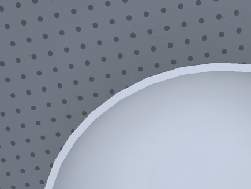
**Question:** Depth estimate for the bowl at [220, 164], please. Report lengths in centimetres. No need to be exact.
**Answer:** That's 19 cm.

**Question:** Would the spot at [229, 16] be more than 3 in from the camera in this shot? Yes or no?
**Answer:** yes

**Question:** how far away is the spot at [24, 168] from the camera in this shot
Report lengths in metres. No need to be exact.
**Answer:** The spot at [24, 168] sits about 0.21 m away.

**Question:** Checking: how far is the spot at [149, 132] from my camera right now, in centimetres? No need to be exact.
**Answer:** The depth is 19 cm.

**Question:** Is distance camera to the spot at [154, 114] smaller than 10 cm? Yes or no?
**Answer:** no

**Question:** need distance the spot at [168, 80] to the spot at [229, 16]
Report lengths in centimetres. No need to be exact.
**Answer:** Looks like 5 cm.

